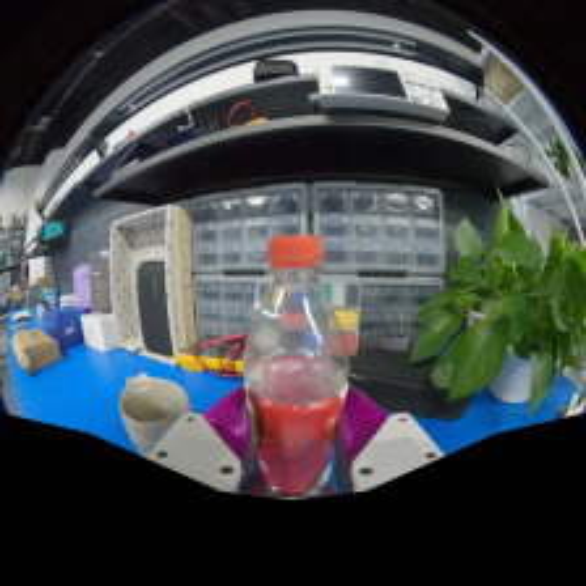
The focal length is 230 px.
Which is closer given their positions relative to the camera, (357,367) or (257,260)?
(357,367)

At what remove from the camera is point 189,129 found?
47.9 centimetres

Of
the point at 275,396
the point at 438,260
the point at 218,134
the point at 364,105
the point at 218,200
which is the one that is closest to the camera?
the point at 275,396

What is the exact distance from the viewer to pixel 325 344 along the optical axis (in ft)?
0.323

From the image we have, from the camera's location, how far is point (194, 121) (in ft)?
1.642

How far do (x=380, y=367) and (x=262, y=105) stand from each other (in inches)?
27.17

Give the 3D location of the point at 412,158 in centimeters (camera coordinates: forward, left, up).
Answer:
(36.6, -24.4, 27.7)

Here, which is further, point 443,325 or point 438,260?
point 438,260

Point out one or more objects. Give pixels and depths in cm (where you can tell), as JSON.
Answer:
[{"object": "cup", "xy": [153, 409], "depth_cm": 18.6}, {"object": "bottle", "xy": [296, 367], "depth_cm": 9.4}, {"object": "table", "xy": [66, 398]}]

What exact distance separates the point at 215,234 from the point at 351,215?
30.2cm

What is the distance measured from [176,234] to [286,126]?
1.010ft

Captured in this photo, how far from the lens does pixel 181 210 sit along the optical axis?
0.440m

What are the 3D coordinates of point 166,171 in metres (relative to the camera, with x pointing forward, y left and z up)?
(0.409, 0.296, 0.277)

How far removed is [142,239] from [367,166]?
0.612 meters

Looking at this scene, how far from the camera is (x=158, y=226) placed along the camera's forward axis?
19.54 inches

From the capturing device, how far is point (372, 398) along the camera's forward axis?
0.302 meters

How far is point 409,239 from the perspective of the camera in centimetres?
40.6

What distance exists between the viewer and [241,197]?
1.526 ft
